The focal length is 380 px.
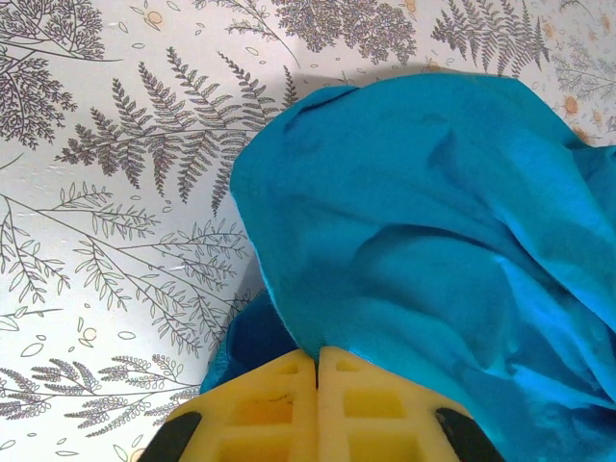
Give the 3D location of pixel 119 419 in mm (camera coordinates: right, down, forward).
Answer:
(-95, 93, 184)

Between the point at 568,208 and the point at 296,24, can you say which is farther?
the point at 568,208

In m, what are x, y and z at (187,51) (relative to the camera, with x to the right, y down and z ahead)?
(-0.074, -0.108, 0.223)

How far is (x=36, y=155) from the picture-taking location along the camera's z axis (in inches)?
7.24

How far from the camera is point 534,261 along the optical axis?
0.279m

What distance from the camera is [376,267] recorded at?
0.766 ft

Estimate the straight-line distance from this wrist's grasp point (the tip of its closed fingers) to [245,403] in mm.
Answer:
26

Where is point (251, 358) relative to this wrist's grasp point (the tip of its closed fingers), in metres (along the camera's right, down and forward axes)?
(-0.033, 0.031, 0.100)

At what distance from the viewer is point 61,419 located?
0.174 m

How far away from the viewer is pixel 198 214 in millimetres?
213

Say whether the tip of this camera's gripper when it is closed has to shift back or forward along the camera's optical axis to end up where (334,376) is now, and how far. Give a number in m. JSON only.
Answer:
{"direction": "back", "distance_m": 0.018}

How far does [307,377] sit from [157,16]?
229 millimetres

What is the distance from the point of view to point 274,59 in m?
0.247

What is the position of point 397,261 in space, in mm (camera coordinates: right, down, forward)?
(54, 19, 238)

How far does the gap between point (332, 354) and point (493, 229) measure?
0.228 meters

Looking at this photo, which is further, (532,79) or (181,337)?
(532,79)

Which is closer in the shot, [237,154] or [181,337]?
[181,337]

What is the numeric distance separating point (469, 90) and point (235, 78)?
6.64 inches

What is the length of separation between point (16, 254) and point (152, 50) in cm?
13.1

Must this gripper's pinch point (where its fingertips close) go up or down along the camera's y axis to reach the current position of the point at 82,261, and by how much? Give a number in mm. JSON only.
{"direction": "up", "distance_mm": 19}

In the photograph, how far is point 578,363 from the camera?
27.2 centimetres

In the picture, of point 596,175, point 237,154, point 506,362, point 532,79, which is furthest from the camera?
point 532,79

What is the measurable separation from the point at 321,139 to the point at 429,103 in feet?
0.290

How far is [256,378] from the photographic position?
7.6cm

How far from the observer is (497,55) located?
13.55 inches

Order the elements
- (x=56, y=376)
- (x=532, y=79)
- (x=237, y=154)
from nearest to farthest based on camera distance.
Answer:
(x=56, y=376) < (x=237, y=154) < (x=532, y=79)

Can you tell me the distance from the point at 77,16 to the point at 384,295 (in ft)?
0.765
